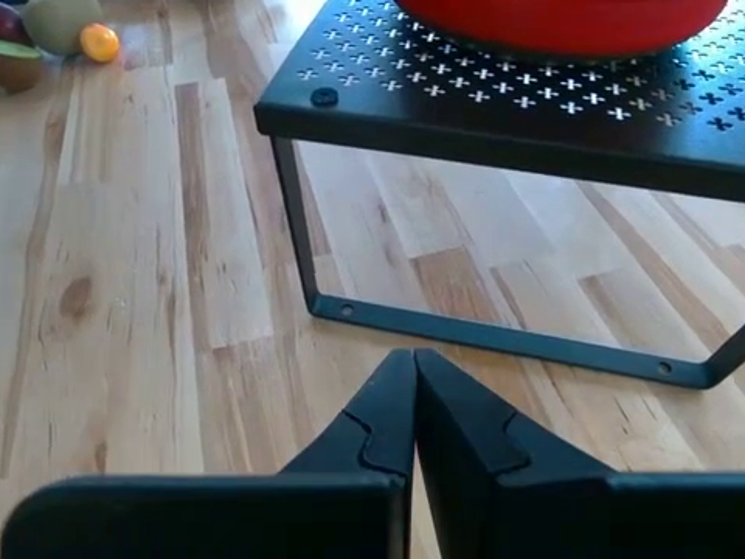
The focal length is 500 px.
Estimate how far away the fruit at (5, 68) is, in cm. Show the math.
Physical span ≈ 3.9 cm
Edge pixels: (2, 88), (11, 42)
Apparent span = √((11 − 2)² + (88 − 42)²) = 47 px
Distance = focal length × physical span / apparent span = 500 × 3.9 / 47 = 41.5 cm
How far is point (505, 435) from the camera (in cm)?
6.6
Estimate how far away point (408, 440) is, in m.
0.066
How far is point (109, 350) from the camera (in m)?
0.272
